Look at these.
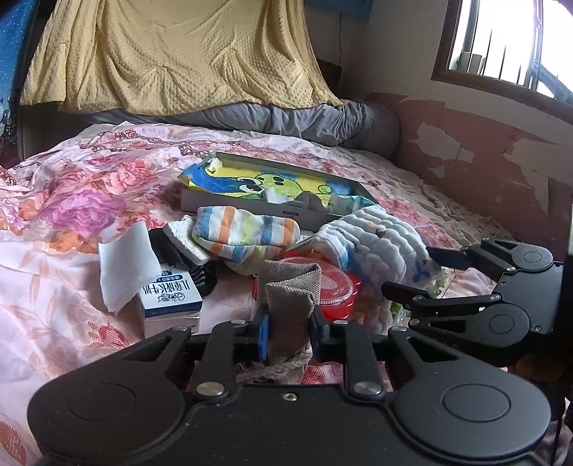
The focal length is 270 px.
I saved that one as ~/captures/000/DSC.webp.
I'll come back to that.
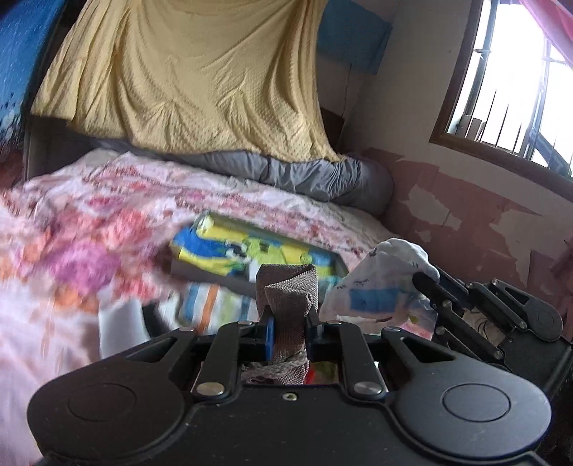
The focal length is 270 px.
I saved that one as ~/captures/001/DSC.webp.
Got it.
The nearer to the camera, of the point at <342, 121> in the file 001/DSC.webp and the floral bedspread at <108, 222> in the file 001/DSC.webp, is the floral bedspread at <108, 222> in the file 001/DSC.webp.
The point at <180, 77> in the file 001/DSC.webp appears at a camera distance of 104 centimeters.
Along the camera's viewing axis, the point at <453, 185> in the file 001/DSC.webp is 110 centimeters out.
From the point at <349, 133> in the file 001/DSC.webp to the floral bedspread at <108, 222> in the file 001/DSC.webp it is 187 centimeters.
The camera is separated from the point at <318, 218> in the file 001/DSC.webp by 103 centimeters.
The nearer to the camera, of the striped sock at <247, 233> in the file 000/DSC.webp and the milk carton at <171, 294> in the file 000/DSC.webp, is the milk carton.
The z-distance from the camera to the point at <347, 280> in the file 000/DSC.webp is 22 centimeters.
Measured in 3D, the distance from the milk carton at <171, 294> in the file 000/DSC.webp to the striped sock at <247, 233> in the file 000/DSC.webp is 11 centimeters.
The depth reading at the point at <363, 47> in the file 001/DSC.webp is 160 centimeters.
